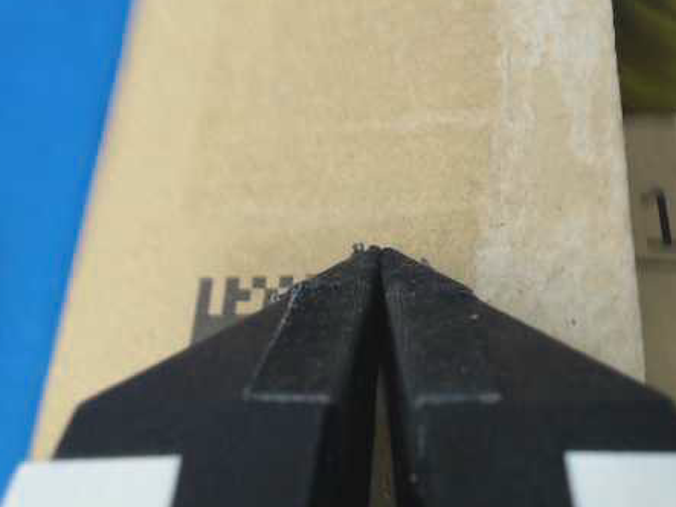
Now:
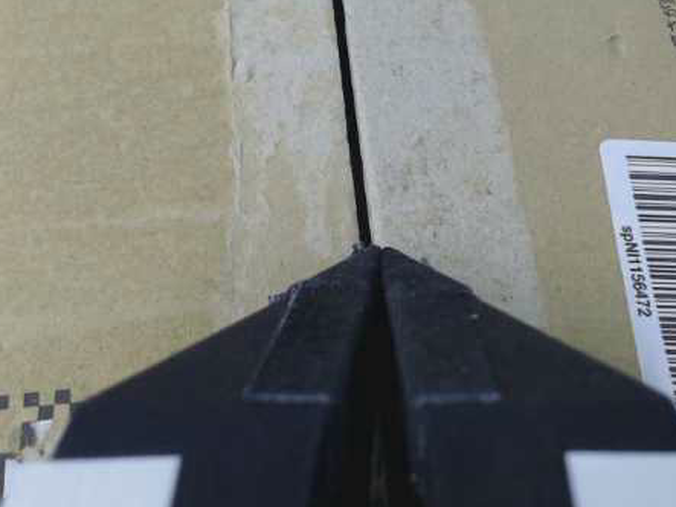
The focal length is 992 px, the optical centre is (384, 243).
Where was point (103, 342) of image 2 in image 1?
[376, 223]
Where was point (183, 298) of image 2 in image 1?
[448, 193]
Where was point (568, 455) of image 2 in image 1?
on the gripper
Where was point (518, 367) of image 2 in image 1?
on the gripper
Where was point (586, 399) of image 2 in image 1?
on the gripper
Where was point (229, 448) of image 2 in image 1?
on the gripper
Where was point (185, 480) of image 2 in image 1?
on the gripper
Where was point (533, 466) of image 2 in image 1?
on the gripper
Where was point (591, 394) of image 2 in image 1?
on the gripper
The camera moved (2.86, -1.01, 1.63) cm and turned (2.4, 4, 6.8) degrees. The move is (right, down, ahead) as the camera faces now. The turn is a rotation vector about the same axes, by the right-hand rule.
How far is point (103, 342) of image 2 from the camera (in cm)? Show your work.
Same point in image 1: (376, 223)
Lens distortion: small
With the camera's turn undone = (376, 223) rotated by (-2.4, -4, -6.8) degrees = (307, 270)
Shift in x = 307 - 103 = 204 px
Pixels from centre = 307 - 384 = -77 px
Depth = (focal length * move right - pixels from centre * move ahead) / shift = (992 * 2.86 - (-77) * 1.63) / 204 = (2837.12 - (-125.51)) / 204 = 2962.63 / 204 = 14.5 cm
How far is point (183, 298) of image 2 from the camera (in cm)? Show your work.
Same point in image 1: (448, 193)
Lens distortion: small
With the camera's turn undone = (448, 193) rotated by (-2.4, -4, -6.8) degrees = (375, 231)
Shift in x = 375 - 183 = 192 px
Pixels from centre = 375 - 384 = -9 px
Depth = (focal length * move right - pixels from centre * move ahead) / shift = (992 * 2.86 - (-9) * 1.63) / 192 = (2837.12 - (-14.67)) / 192 = 2851.79 / 192 = 14.9 cm
